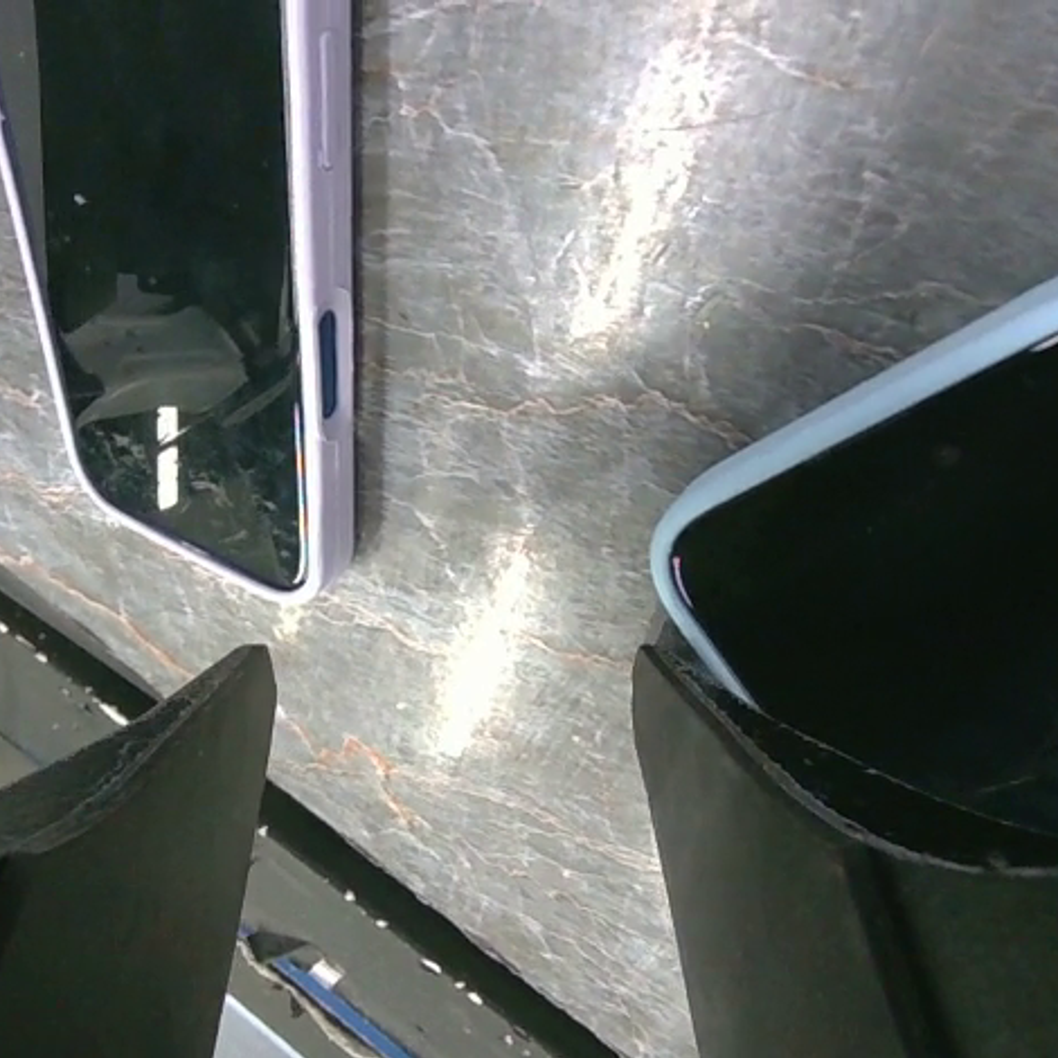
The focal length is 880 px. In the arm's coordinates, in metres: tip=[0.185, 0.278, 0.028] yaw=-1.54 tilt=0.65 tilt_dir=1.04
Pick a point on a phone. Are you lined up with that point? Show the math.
Phone: at (172, 136)
Where the gripper would land if lowered straight down: (511, 609)
Gap right in the picture ≈ -0.055 m
Gap up in the picture ≈ 0.079 m
Picture right, in the arm's axes = (cos(yaw), sin(yaw)) = (cos(-1.54), sin(-1.54)) = (0.031, -1.000)
Picture up, in the arm's axes = (-sin(yaw), cos(yaw)) = (1.000, 0.031)
Move = gap right × picture right + gap up × picture up = -0.055 × (0.031, -1.000) + 0.079 × (1.000, 0.031) = (0.077, 0.057) m
Goal = tip + move = (0.185, 0.278) + (0.077, 0.057) = (0.262, 0.335) m
Distance to move = √(0.077² + 0.057²) = 0.096 m
Lined up (within 0.02 m)? 0.096 ≥ 0.02, so no
